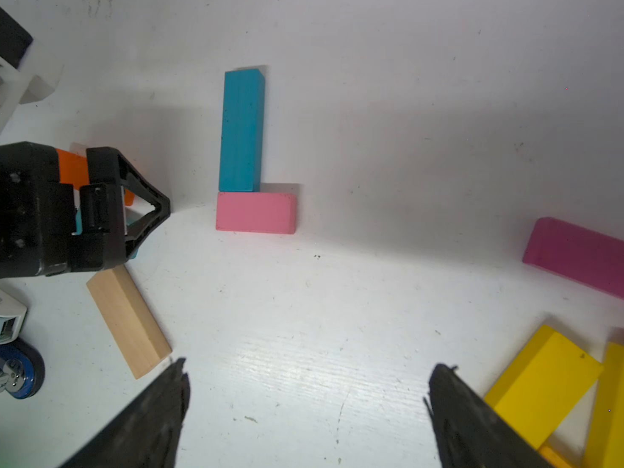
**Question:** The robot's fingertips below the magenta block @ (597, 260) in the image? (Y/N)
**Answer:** Y

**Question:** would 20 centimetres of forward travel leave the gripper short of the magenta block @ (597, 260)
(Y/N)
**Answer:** N

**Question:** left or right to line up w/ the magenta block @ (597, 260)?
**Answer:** right

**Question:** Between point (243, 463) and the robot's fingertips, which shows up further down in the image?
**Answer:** point (243, 463)

